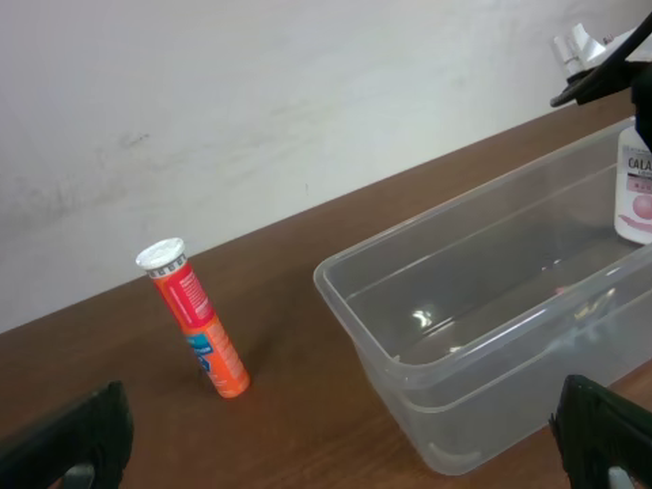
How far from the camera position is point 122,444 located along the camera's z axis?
0.312ft

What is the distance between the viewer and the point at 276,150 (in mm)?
598

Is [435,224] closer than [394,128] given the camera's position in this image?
Yes

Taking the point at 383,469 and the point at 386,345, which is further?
the point at 386,345

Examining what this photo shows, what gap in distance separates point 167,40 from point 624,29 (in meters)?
0.682

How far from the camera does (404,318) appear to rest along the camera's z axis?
1.130 feet

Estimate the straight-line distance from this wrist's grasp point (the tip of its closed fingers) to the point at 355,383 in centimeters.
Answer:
24.8

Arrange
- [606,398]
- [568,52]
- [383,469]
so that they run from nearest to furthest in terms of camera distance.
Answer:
[606,398] < [383,469] < [568,52]

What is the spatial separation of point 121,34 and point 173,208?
0.688 feet

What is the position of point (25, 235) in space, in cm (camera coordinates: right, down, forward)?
(-36.9, -1.1, 55.5)

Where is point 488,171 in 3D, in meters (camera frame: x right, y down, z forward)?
(0.215, -0.096, 0.575)

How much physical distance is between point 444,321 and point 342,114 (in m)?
0.352

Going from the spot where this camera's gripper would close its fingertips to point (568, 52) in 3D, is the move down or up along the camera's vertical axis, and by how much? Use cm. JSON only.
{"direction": "up", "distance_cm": 16.7}

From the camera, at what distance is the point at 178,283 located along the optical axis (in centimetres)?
30.7

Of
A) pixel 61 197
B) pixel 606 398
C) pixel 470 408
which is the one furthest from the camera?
pixel 61 197

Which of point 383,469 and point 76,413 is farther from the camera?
point 383,469

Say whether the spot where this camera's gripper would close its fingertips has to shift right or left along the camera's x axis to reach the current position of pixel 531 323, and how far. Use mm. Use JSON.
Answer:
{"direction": "right", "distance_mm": 94}

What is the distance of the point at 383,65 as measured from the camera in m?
0.592

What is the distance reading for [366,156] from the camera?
63.7 cm

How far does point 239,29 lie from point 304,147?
0.164 m

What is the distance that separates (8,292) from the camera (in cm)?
57.8

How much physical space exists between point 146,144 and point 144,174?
0.038 metres

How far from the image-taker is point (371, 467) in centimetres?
26.9

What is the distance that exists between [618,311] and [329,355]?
0.215 meters

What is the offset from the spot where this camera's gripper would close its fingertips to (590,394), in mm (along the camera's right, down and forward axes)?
(47, -5, -14)

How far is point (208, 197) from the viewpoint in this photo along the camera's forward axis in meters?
0.598

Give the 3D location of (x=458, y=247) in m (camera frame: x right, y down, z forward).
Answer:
(0.102, 0.003, 0.335)
